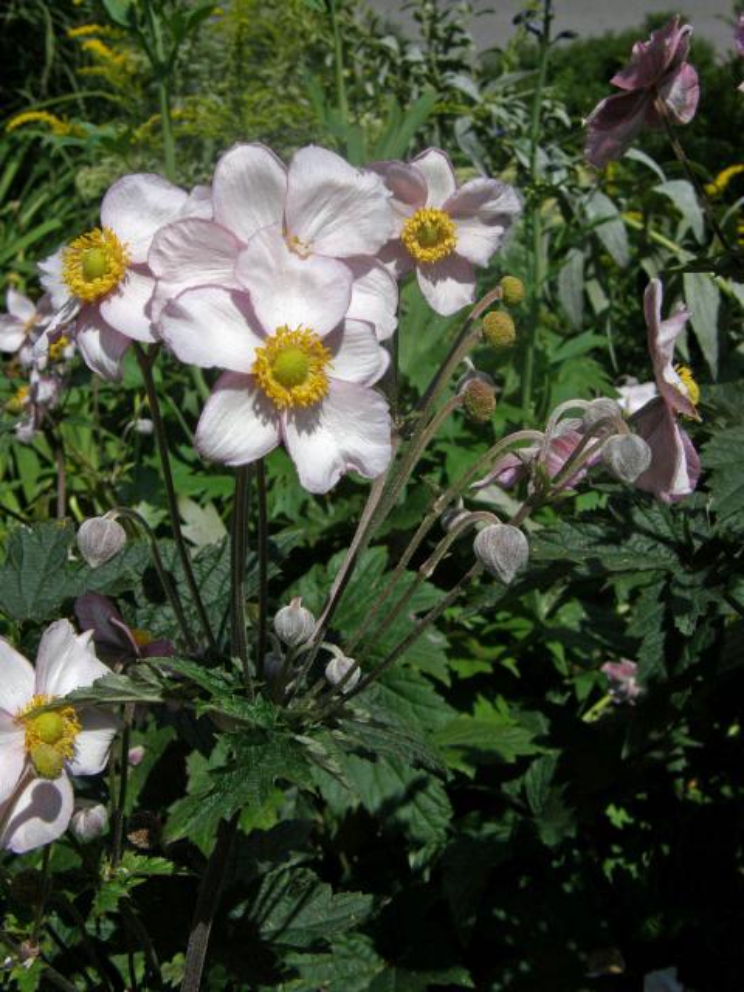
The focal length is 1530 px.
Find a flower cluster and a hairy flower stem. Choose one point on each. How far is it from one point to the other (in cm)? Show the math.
Flower cluster: pixel (278, 289), depth ≈ 40.0 cm
Hairy flower stem: pixel (169, 487), depth ≈ 43.5 cm
Offset in the image plane ≈ 6.2 cm
Depth offset = 43.5 − 40.0 = 3.5 cm
Distance = √(offset in the image plane² + depth offset²) = √(6.2² + 3.5²) = 7.1 cm
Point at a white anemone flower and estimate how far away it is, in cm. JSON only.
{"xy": [285, 366], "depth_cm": 39.4}
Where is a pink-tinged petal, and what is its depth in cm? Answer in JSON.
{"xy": [293, 285], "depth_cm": 39.9}
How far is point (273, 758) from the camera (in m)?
0.391
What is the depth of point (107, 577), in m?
0.484
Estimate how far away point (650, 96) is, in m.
0.533
